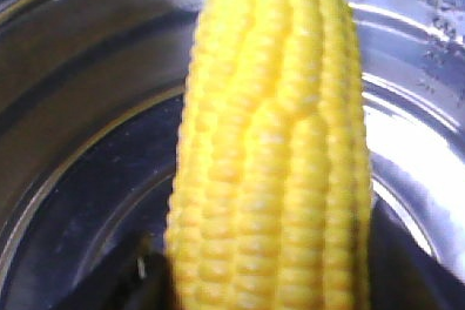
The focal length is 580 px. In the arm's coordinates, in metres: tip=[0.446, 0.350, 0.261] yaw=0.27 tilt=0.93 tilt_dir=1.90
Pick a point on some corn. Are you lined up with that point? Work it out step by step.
Corn: at (270, 201)
Going straight down, the gripper lands at: (267, 270)
Error right in the picture ≈ 0.002 m
Error up in the picture ≈ 0.008 m
Picture right, in the arm's axes = (cos(yaw), sin(yaw)) = (cos(0.27), sin(0.27)) = (0.964, 0.267)
Picture up, in the arm's axes = (-sin(yaw), cos(yaw)) = (-0.267, 0.964)
Move = error right · picture right + error up · picture up = 0.002 · (0.964, 0.267) + 0.008 · (-0.267, 0.964) = (0.000, 0.008) m
New position = tip + move = (0.446, 0.350) + (0.000, 0.008) = (0.446, 0.358) m
Length of the move = √(0.000² + 0.008²) = 0.008 m
Lined up (within 0.02 m)? 0.008 < 0.02, so yes
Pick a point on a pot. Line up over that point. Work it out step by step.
Pot: at (35, 49)
Going straight down, the gripper lands at: (267, 270)
Error right in the picture ≈ -0.072 m
Error up in the picture ≈ 0.079 m
Picture right, in the arm's axes = (cos(yaw), sin(yaw)) = (cos(0.27), sin(0.27)) = (0.964, 0.267)
Picture up, in the arm's axes = (-sin(yaw), cos(yaw)) = (-0.267, 0.964)
Move = error right · picture right + error up · picture up = -0.072 · (0.964, 0.267) + 0.079 · (-0.267, 0.964) = (-0.091, 0.057) m
New position = tip + move = (0.446, 0.350) + (-0.091, 0.057) = (0.355, 0.407) m
Length of the move = √((-0.091)² + 0.057²) = 0.107 m
Lined up before moving (within 0.02 m)? 0.107 ≥ 0.02, so no
